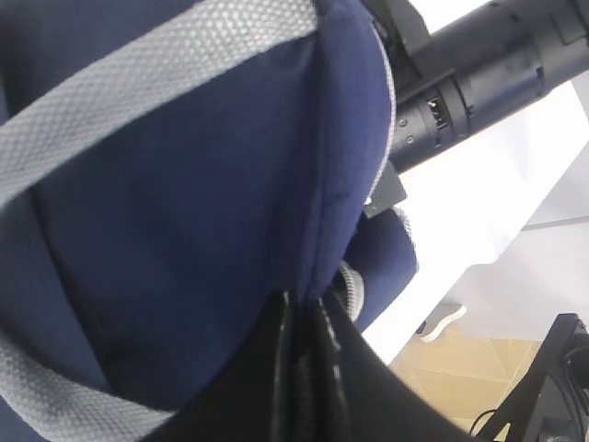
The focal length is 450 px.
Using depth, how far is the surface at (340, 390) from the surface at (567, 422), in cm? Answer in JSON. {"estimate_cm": 66}
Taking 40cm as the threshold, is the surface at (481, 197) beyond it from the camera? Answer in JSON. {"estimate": true}
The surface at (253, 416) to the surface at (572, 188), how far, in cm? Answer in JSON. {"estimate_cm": 94}
